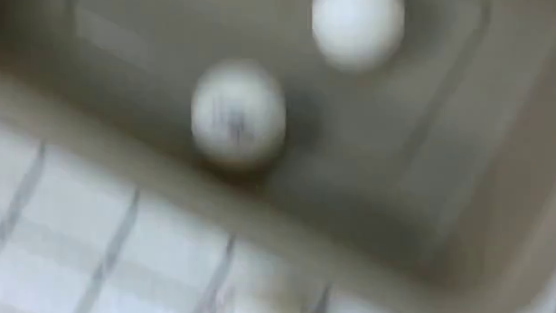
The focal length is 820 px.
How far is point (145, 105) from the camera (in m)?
0.368
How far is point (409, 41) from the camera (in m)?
0.371
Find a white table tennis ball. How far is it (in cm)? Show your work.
Position in the image: (357, 5)
Opposite edges: (311, 15), (404, 15)
Apparent span = 404 - 311 = 93 px
Actual span ≈ 4.0 cm
Distance = focal length * actual span / apparent span = 820 * 4.0 / 93 = 35.3 cm
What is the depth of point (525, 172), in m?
0.317
